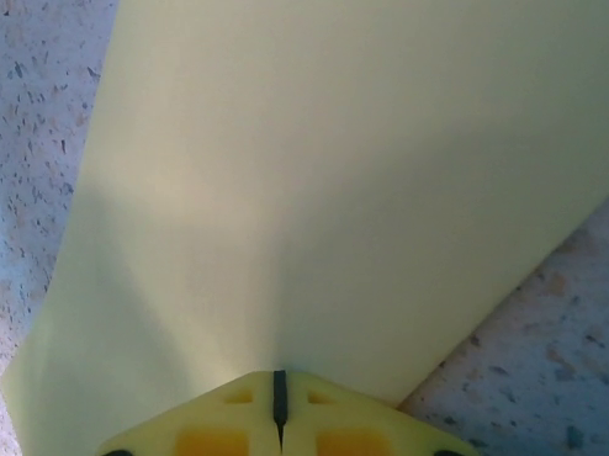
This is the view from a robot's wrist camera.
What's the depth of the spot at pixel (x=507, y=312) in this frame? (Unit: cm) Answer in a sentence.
The spot at pixel (x=507, y=312) is at a depth of 6.7 centimetres.

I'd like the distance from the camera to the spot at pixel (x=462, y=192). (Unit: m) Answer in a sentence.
Along the camera's viewing axis, the spot at pixel (x=462, y=192) is 0.066 metres out.

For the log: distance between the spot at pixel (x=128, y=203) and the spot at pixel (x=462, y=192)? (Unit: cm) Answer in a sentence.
Measured in 3D, the distance from the spot at pixel (x=128, y=203) to the spot at pixel (x=462, y=192) is 7.8 centimetres.

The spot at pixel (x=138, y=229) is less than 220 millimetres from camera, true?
Yes.

